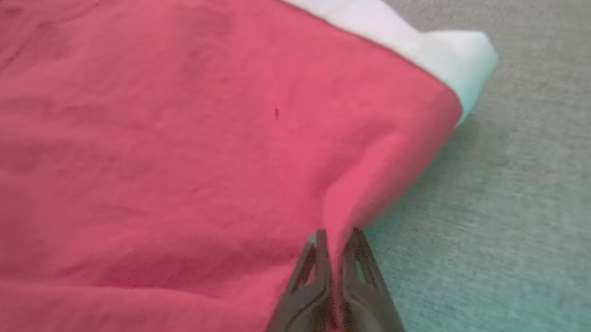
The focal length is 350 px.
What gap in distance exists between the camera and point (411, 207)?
10.8 centimetres

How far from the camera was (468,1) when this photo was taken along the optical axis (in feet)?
0.522

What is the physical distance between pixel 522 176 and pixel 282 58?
0.290 feet

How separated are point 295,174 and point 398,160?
0.033 meters

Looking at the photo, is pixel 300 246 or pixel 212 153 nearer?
pixel 300 246

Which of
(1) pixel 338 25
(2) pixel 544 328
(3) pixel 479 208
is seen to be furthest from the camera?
(1) pixel 338 25

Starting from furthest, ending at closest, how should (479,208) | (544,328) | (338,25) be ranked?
(338,25) > (479,208) > (544,328)

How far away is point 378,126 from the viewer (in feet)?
0.324

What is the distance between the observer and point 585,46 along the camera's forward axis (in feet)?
0.407

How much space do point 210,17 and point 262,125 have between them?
2.04 inches

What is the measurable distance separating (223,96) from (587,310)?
12.8 cm

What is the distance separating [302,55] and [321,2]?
0.020 m

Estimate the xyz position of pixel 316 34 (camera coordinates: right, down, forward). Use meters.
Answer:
(0.007, -0.044, 0.123)

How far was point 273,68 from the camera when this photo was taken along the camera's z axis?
0.128 meters

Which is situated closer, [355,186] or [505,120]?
[355,186]

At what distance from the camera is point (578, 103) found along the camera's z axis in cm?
11.0

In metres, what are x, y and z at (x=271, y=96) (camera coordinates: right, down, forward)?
(-0.008, -0.024, 0.125)

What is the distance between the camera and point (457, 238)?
0.098 m

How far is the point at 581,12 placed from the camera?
0.445ft

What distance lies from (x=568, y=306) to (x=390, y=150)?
0.062 metres

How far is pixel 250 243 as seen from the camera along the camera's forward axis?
0.331 ft

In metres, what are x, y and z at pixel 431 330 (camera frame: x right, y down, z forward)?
(0.037, 0.045, 0.086)

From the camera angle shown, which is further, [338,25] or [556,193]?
[338,25]
